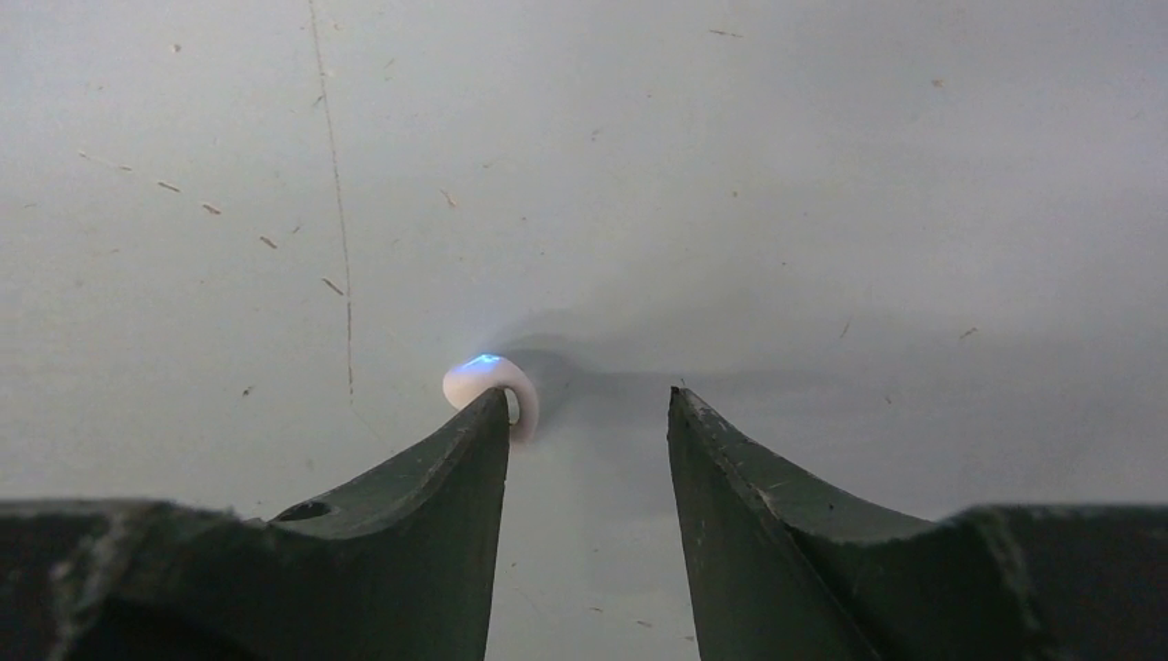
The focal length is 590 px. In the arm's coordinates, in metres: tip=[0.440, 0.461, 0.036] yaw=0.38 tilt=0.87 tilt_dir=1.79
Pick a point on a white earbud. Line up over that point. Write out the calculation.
White earbud: pixel (488, 372)
Spot straight below the gripper: (576, 393)
Error right in the image ≈ -0.024 m
Error up in the image ≈ 0.006 m
Image right, in the arm's axes = (cos(yaw), sin(yaw)) = (cos(0.38), sin(0.38)) = (0.929, 0.371)
Image up, in the arm's axes = (-sin(yaw), cos(yaw)) = (-0.371, 0.929)
Move = error right × image right + error up × image up = -0.024 × (0.929, 0.371) + 0.006 × (-0.371, 0.929) = (-0.025, -0.003) m
Goal = tip + move = (0.440, 0.461) + (-0.025, -0.003) = (0.415, 0.458) m
Length of the move = √((-0.025)² + (-0.003)²) = 0.025 m
Lined up to begin with (within 0.02 m)? 0.025 ≥ 0.02, so no
